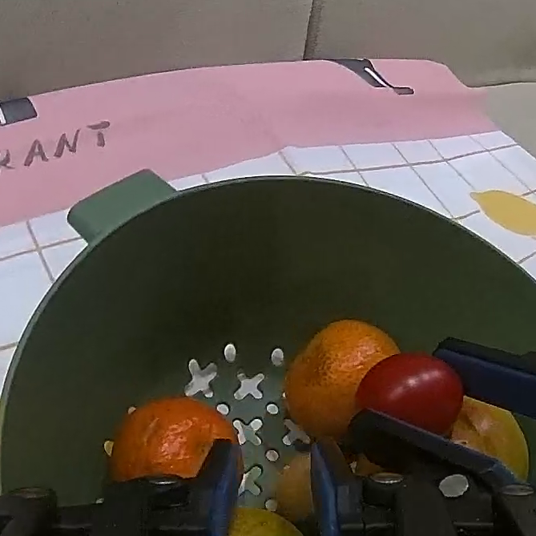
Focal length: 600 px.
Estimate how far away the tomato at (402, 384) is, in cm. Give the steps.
True size: about 3.0 cm
Edges: (367, 372), (461, 404)
Size in pixels = sqrt((461 - 367)^2 + (404 - 372)^2) = 99 px
Distance from the camera = focal length * true size / size in pixels = 600 * 3.0 / 99 = 18.2 cm
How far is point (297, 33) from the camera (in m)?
0.435
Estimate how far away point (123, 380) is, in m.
0.191
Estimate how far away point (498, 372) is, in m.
0.164
